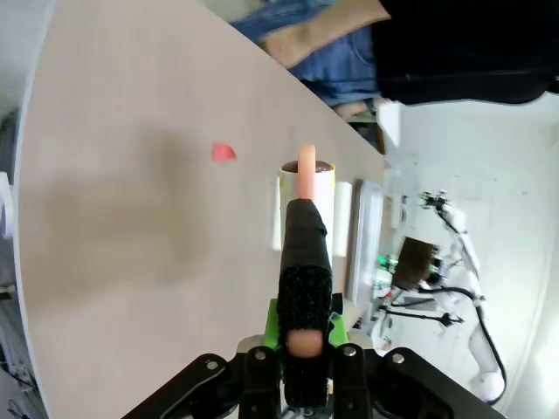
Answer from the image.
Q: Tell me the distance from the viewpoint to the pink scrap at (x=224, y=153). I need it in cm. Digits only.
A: 33.8
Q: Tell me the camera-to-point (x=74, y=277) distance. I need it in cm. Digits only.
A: 19.3
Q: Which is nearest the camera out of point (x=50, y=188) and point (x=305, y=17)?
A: point (x=50, y=188)
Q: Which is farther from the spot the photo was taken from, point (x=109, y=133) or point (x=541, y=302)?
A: point (x=541, y=302)
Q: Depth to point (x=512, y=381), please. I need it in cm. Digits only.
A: 295.4
